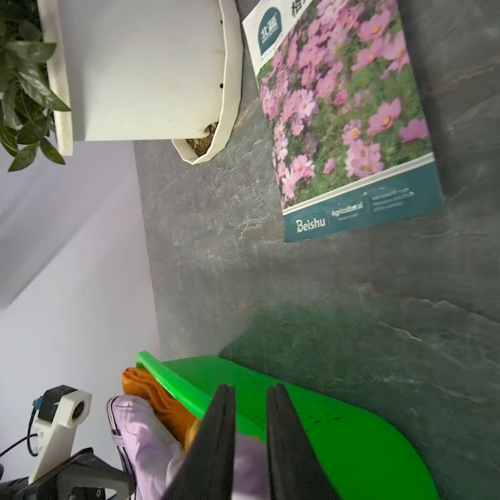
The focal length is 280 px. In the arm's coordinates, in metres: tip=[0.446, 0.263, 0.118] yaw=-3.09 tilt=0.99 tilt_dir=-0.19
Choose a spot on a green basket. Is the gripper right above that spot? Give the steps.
Green basket: at (371, 462)
Spot straight below the gripper: (409, 316)
Gap right in the picture ~ 0.009 m (as if seen from straight overhead; perspective puts the point's pixel left of the landing spot)
Gap up in the picture ~ -0.065 m
Picture right, in the arm's axes = (cos(yaw), sin(yaw)) = (cos(-3.09), sin(-3.09)) = (-0.999, -0.052)
Picture up, in the arm's axes = (-sin(yaw), cos(yaw)) = (0.052, -0.999)
Move = gap right * picture right + gap up * picture up = 0.009 * (-0.999, -0.052) + (-0.065) * (0.052, -0.999) = (-0.012, 0.064) m
Goal = tip + move = (0.446, 0.263) + (-0.012, 0.064) = (0.434, 0.327) m
Distance to move = sqrt((-0.012)**2 + 0.064**2) = 0.065 m
Lined up (within 0.02 m)? 0.065 >= 0.02, so no
